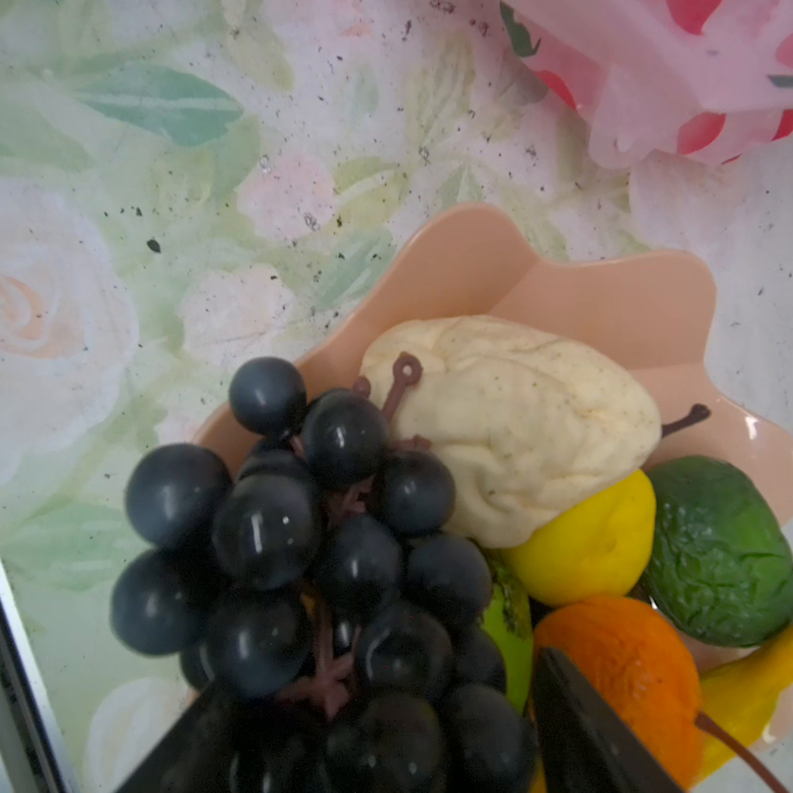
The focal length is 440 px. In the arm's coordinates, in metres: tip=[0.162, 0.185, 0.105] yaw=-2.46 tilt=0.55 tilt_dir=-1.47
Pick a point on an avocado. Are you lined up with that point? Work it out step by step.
Avocado: at (721, 576)
Spot straight below the gripper: (318, 544)
Gap right in the image ≈ 0.130 m
Gap up in the image ≈ -0.003 m
Image right, in the arm's axes = (cos(yaw), sin(yaw)) = (cos(-2.46), sin(-2.46)) = (-0.777, -0.630)
Image up, in the arm's axes = (-sin(yaw), cos(yaw)) = (0.630, -0.777)
Move = gap right × image right + gap up × image up = 0.130 × (-0.777, -0.630) + (-0.003) × (0.630, -0.777) = (-0.103, -0.080) m
Goal = tip + move = (0.162, 0.185) + (-0.103, -0.080) = (0.059, 0.105) m
Length of the move = √((-0.103)² + (-0.080)²) = 0.130 m
Lined up (within 0.02 m)? 0.130 ≥ 0.02, so no
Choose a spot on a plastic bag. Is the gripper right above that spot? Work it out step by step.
Plastic bag: at (698, 78)
Spot straight below the gripper: (318, 544)
Gap right in the image ≈ 0.124 m
Gap up in the image ≈ 0.163 m
Image right, in the arm's axes = (cos(yaw), sin(yaw)) = (cos(-2.46), sin(-2.46)) = (-0.777, -0.630)
Image up, in the arm's axes = (-sin(yaw), cos(yaw)) = (0.630, -0.777)
Move = gap right × image right + gap up × image up = 0.124 × (-0.777, -0.630) + 0.163 × (0.630, -0.777) = (0.006, -0.205) m
Goal = tip + move = (0.162, 0.185) + (0.006, -0.205) = (0.168, -0.020) m
Length of the move = √(0.006² + (-0.205)²) = 0.205 m
Lined up (within 0.02 m)? 0.205 ≥ 0.02, so no
